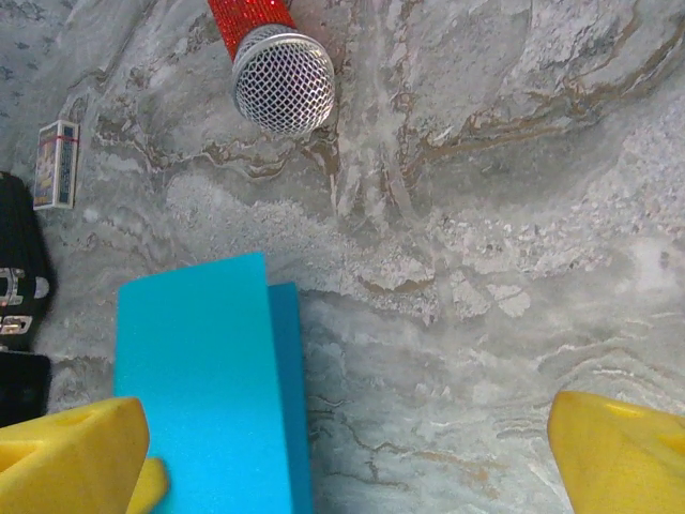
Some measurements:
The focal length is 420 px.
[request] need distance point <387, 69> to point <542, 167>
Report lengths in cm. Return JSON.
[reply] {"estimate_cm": 9.1}
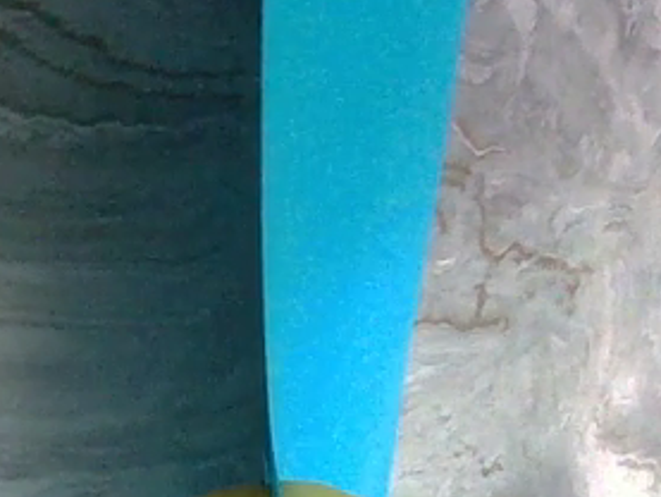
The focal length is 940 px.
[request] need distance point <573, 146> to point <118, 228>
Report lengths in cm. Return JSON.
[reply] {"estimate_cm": 13.3}
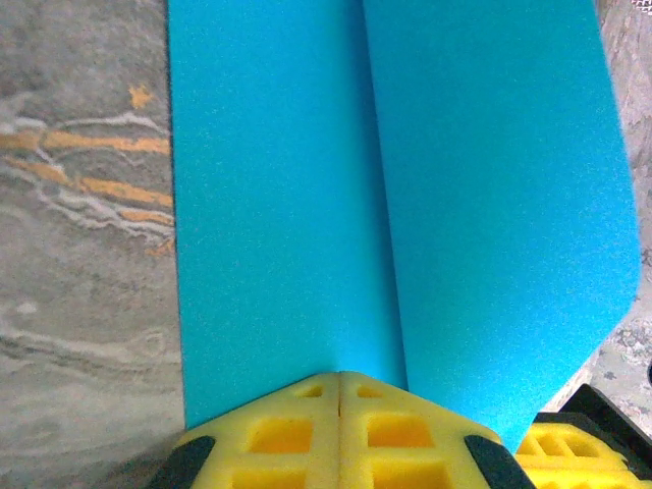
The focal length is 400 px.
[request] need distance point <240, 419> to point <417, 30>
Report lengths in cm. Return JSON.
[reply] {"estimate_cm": 7.8}
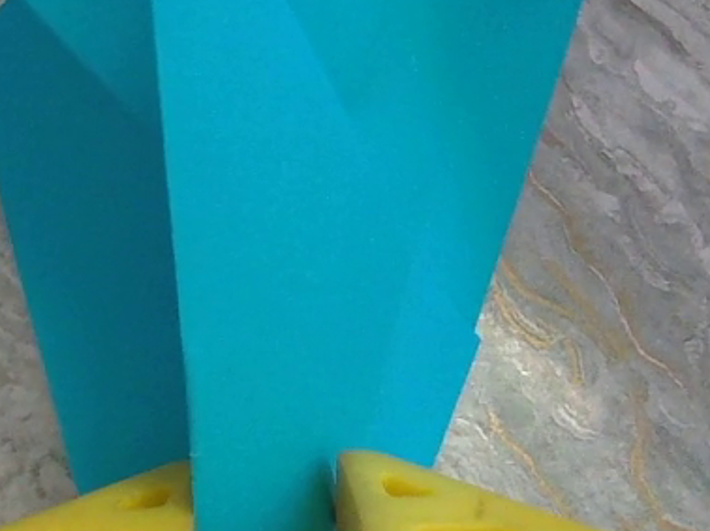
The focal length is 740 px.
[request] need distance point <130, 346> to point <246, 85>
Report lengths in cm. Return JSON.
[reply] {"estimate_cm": 4.8}
